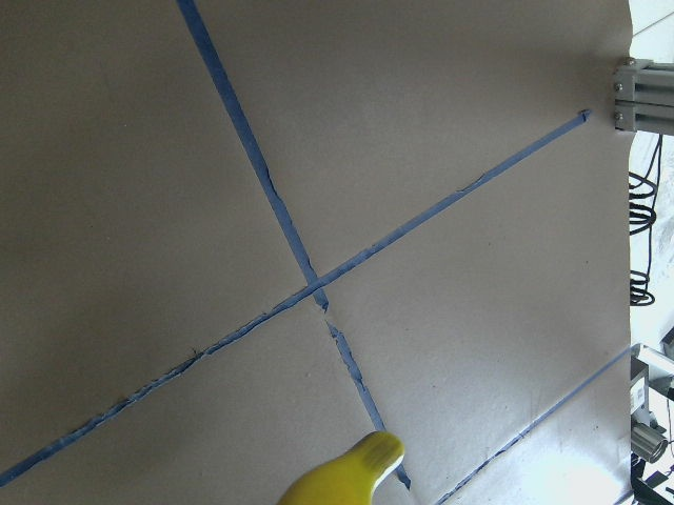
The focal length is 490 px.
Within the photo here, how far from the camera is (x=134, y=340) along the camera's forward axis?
359 millimetres

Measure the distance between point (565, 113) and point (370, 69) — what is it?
0.233 metres

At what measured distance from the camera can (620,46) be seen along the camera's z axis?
492mm

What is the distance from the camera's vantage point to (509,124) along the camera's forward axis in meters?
0.460

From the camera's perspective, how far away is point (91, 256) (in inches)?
12.75

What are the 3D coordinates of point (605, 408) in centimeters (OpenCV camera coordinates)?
(41.8, 24.0, 76.3)

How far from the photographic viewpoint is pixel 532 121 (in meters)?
0.472

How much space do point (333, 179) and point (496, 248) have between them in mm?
215

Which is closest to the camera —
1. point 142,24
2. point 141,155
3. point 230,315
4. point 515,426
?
point 142,24

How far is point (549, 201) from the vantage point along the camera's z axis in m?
0.526

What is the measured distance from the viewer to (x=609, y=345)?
27.51 inches

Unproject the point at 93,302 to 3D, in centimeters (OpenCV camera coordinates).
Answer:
(-16.7, 3.2, 33.5)

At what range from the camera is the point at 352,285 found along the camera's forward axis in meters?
0.439

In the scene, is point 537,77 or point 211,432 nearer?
point 211,432

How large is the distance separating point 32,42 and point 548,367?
639 millimetres

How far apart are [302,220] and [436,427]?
32.5 centimetres

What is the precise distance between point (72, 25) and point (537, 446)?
73.4 centimetres

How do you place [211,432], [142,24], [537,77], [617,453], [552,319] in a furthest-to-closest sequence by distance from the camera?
[617,453] → [552,319] → [537,77] → [211,432] → [142,24]

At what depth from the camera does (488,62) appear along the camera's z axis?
42.3 centimetres

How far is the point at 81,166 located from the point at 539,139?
0.407 meters

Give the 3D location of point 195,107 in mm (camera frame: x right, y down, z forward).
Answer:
(-94, -97, 323)

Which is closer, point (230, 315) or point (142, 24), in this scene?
point (142, 24)

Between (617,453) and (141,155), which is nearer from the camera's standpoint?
(141,155)
